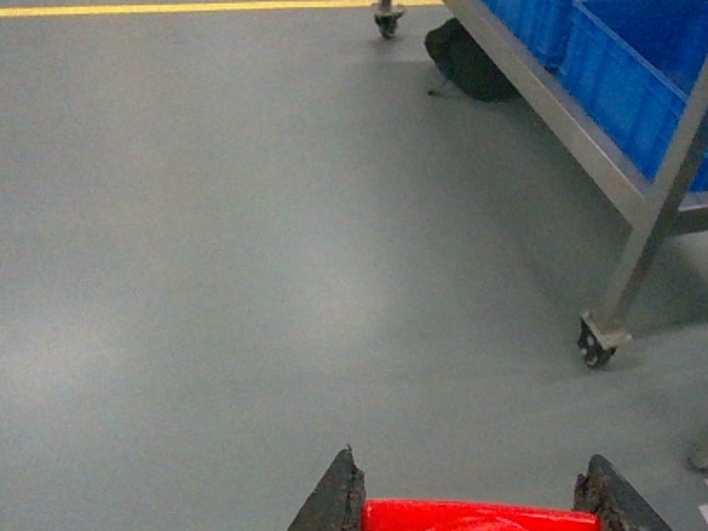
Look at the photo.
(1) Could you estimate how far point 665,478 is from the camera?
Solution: 1.16 m.
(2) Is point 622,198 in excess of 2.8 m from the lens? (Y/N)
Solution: N.
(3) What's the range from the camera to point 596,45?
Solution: 1.26 m.
